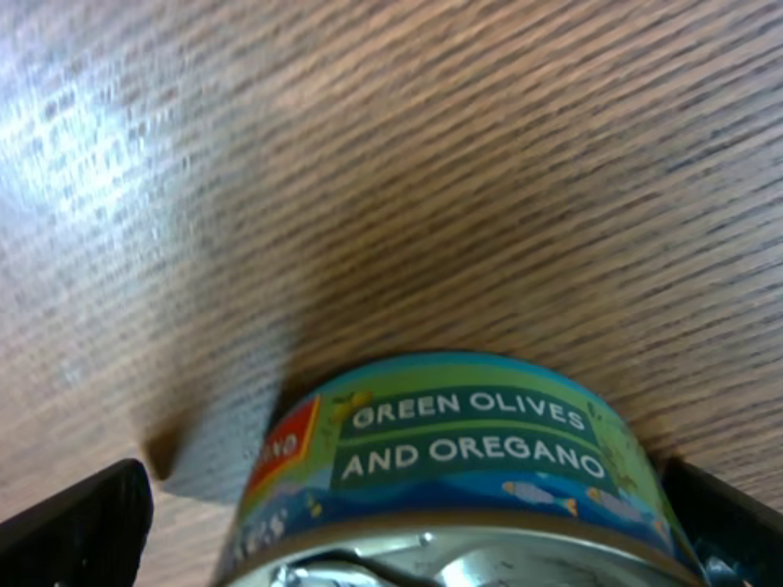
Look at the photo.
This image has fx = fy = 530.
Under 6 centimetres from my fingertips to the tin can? Yes.
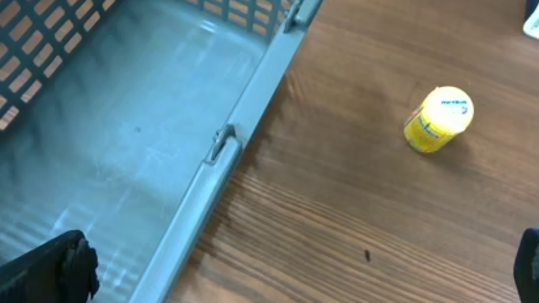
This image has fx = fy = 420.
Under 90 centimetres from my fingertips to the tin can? Yes.
